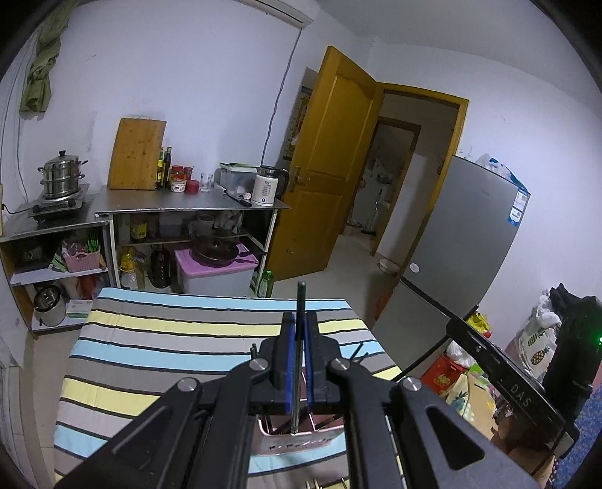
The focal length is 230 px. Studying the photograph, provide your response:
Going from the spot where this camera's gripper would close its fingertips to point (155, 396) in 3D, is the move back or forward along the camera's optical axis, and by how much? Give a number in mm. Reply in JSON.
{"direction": "forward", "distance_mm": 159}

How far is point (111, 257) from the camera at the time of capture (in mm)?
879

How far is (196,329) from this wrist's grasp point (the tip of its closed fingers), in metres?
0.424

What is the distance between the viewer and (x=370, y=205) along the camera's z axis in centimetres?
391.0

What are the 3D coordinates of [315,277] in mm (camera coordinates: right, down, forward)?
(177, 185, 2262)

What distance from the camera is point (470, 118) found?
1.122m

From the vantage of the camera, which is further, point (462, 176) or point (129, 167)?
point (129, 167)

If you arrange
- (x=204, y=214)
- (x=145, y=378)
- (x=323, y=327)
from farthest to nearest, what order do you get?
(x=204, y=214) → (x=323, y=327) → (x=145, y=378)

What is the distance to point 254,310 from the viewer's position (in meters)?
0.593

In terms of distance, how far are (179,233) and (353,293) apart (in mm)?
1633

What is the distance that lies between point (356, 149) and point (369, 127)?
0.262m

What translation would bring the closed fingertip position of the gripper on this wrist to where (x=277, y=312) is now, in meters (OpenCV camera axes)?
(-0.055, 0.111, 0.480)

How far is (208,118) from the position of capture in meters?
1.244

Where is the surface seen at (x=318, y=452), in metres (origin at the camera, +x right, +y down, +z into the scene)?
(0.036, 0.328, 0.288)

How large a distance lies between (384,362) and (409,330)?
2.810 feet

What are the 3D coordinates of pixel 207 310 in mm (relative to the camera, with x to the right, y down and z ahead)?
(-225, 129, 541)

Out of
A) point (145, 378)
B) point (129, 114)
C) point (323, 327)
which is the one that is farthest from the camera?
point (129, 114)

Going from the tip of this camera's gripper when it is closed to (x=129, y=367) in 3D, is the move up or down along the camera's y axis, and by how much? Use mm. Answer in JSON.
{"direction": "down", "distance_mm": 167}

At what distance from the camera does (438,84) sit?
122.2 centimetres

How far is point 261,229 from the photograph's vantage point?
166.5cm

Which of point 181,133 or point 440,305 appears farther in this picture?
point 181,133

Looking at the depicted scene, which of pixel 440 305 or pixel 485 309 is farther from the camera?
pixel 485 309

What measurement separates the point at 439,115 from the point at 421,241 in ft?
7.475

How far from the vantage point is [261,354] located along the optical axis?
8.6 cm

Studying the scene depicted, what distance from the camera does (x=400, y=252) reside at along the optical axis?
2.921 m

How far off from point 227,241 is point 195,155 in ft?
2.076

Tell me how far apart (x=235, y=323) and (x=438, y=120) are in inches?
124.28
